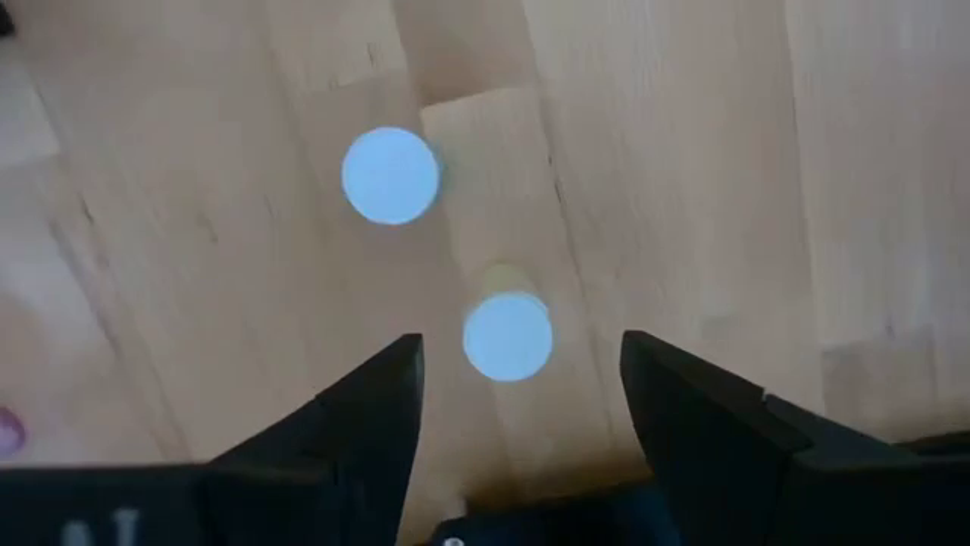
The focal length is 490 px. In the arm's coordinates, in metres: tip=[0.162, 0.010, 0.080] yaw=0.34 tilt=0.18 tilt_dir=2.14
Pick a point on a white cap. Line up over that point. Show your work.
White cap: pixel (391, 173)
Spot straight below the gripper: (526, 316)
Gap right in the picture ≈ -0.037 m
Gap up in the picture ≈ 0.040 m
Picture right, in the arm's axes = (cos(yaw), sin(yaw)) = (cos(0.34), sin(0.34)) = (0.943, 0.333)
Picture up, in the arm's axes = (-sin(yaw), cos(yaw)) = (-0.333, 0.943)
Move = gap right × picture right + gap up × picture up = -0.037 × (0.943, 0.333) + 0.040 × (-0.333, 0.943) = (-0.048, 0.025) m
Goal = tip + move = (0.162, 0.010) + (-0.048, 0.025) = (0.114, 0.035) m
Distance to move = √((-0.048)² + 0.025²) = 0.054 m
Lined up before moving (within 0.02 m)? 0.054 ≥ 0.02, so no
